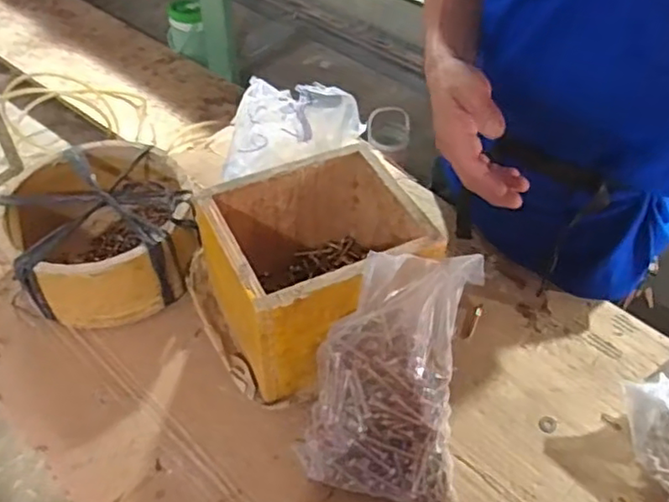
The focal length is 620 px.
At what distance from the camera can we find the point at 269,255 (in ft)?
2.51

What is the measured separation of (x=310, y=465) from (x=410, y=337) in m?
0.17

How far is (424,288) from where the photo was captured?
2.007ft

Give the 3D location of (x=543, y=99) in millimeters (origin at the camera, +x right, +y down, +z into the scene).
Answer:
(221, -160, 644)

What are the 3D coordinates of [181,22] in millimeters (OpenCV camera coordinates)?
(-614, -922, 2511)

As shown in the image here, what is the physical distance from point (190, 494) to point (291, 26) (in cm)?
233.1

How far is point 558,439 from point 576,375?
0.294 ft

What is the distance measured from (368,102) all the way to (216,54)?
64.9 centimetres

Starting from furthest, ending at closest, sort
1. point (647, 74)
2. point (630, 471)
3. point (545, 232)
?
point (545, 232), point (630, 471), point (647, 74)

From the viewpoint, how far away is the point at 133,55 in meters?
2.61

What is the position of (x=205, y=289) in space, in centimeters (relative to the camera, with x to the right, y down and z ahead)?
(-16.3, 4.8, 78.5)

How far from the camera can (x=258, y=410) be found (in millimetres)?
681

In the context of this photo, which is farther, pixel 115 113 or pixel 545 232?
pixel 115 113

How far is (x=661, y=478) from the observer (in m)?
0.63

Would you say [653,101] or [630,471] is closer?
[653,101]

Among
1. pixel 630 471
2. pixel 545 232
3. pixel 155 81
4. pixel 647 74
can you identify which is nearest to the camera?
pixel 647 74

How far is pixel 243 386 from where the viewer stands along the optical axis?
2.278ft

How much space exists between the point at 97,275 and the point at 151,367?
0.12 m

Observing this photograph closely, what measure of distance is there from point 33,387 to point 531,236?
1.961ft

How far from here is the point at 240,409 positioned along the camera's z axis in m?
0.69

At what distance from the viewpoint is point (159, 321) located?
0.77 m

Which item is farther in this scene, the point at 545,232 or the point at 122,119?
the point at 122,119

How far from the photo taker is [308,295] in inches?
22.78
